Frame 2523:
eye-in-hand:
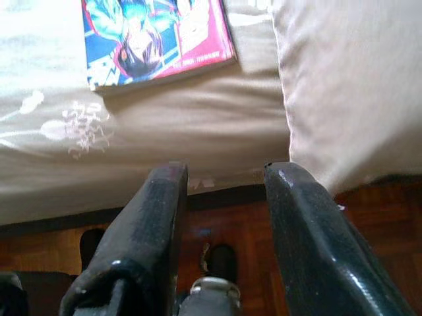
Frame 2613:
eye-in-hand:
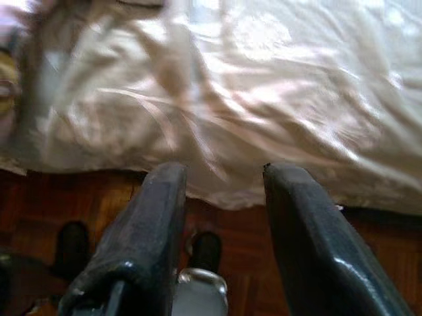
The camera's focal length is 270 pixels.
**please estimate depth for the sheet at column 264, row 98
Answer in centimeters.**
26.0 centimeters

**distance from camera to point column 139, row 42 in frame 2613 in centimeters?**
25.9 centimeters

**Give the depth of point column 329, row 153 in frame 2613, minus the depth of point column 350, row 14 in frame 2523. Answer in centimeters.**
7.3 centimeters

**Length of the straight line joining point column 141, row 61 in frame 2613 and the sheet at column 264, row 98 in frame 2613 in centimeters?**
12.9 centimeters

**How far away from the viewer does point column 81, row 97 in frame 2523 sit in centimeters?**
29.2 centimeters

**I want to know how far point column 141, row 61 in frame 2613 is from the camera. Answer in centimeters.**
26.2 centimeters

